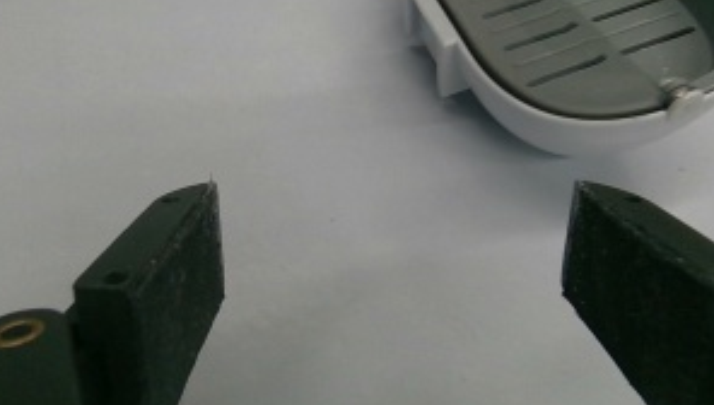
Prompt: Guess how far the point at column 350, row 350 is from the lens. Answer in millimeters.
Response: approx. 138 mm

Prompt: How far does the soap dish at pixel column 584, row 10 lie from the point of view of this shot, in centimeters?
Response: approx. 17.5 cm

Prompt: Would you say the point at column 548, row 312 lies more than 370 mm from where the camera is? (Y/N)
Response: N

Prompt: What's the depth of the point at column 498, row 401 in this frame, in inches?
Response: approx. 5.4 in

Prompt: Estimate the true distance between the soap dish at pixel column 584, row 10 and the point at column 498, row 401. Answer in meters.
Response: approx. 0.128 m

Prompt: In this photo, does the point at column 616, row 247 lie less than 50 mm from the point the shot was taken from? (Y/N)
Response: N

